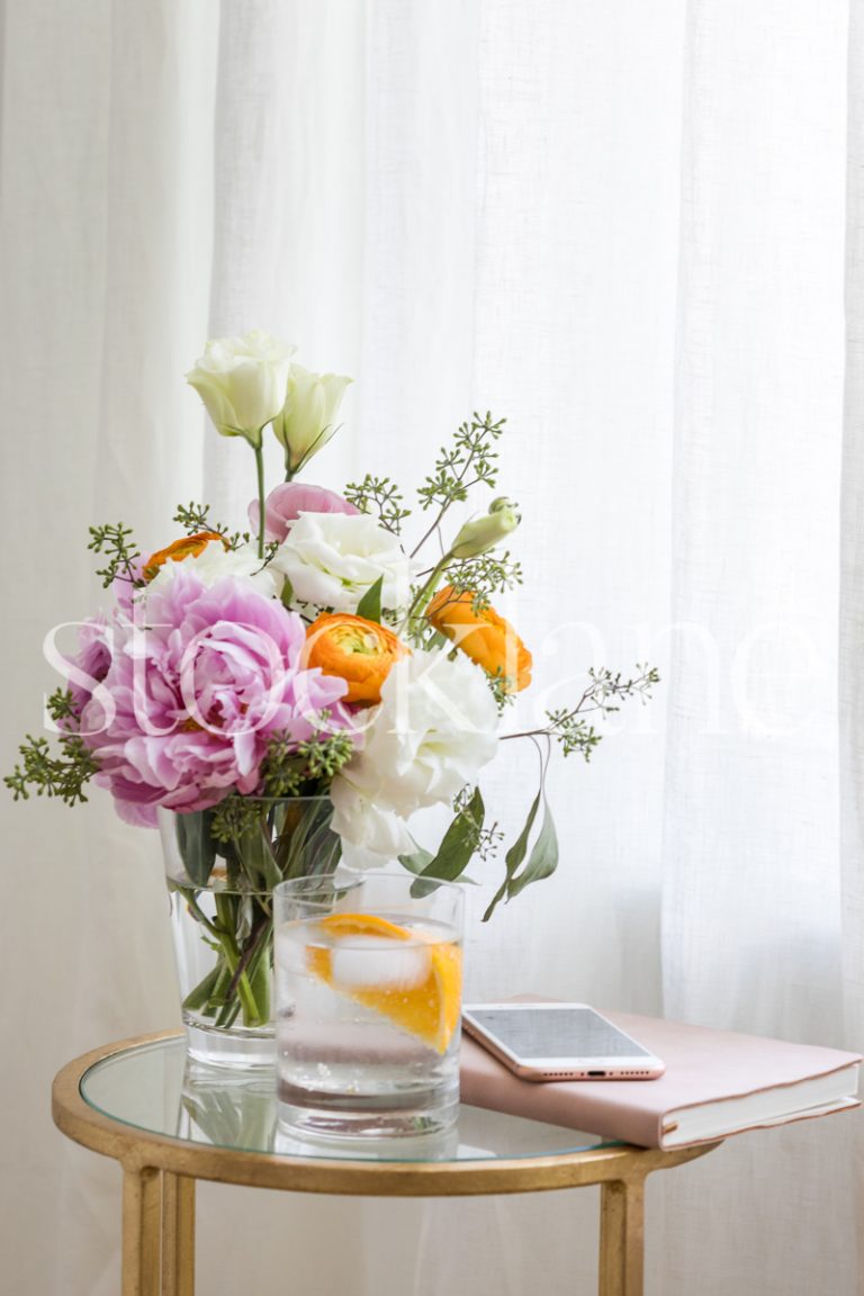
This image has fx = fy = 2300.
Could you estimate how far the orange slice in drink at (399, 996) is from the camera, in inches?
It's about 42.0 inches away.

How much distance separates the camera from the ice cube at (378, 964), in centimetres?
The ice cube at (378, 964) sits about 106.5 centimetres away.

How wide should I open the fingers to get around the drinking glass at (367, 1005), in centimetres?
roughly 8.6 centimetres

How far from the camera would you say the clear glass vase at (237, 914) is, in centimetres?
Roughly 115.1 centimetres.

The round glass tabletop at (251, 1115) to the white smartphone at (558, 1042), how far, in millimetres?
Around 157 millimetres, point to point.

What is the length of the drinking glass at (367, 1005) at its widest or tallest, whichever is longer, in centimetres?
About 12.4 centimetres.

